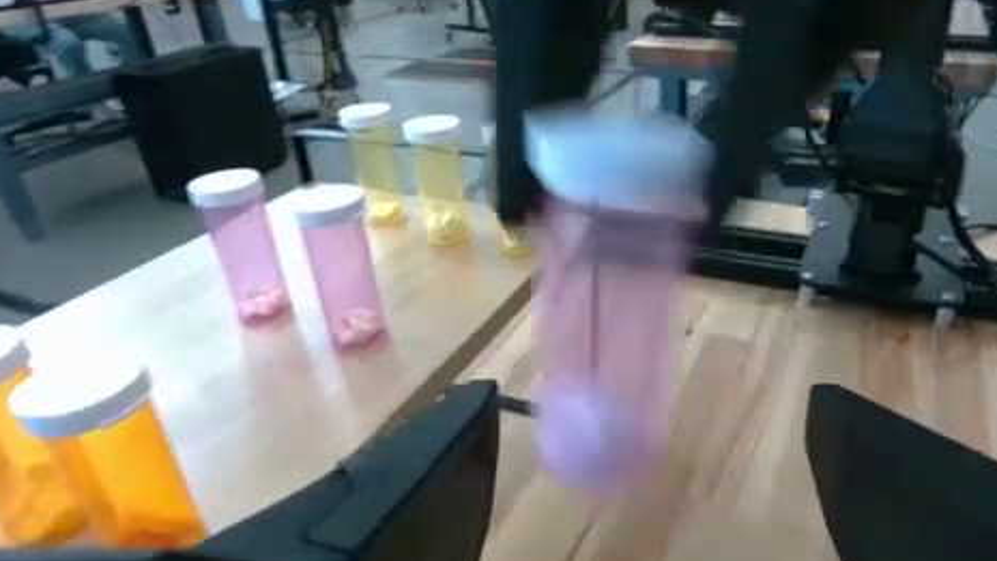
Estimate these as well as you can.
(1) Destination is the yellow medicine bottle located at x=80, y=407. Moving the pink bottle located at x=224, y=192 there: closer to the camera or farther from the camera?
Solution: closer
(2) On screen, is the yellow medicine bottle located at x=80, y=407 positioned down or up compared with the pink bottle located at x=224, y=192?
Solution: down
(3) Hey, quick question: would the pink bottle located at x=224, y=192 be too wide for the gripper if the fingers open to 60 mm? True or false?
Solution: false
